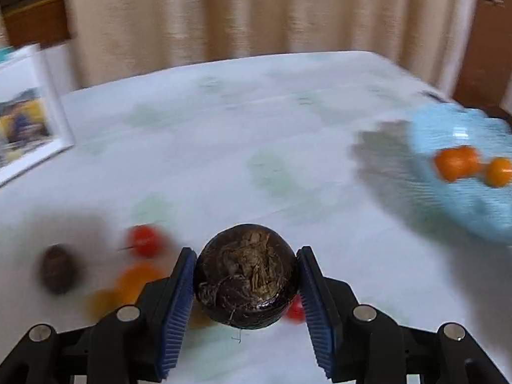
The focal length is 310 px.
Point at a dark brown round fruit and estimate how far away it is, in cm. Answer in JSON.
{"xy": [247, 277], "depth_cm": 10.1}
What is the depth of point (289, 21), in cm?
65.3
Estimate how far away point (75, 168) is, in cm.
30.7
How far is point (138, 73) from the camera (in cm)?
64.5
